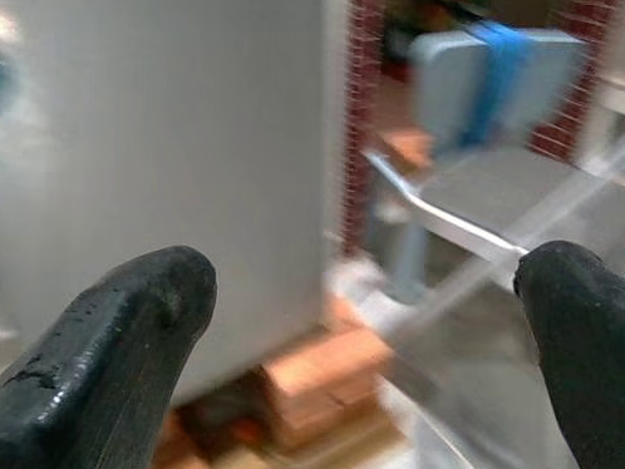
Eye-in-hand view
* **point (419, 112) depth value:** 101.7 centimeters
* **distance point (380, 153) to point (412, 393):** 63.3 centimeters
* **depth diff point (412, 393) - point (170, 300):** 94.1 centimeters
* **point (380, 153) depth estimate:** 135.1 centimeters
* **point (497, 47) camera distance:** 95.1 centimeters
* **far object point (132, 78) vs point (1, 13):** Point (132, 78)
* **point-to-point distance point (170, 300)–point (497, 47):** 101.5 centimeters
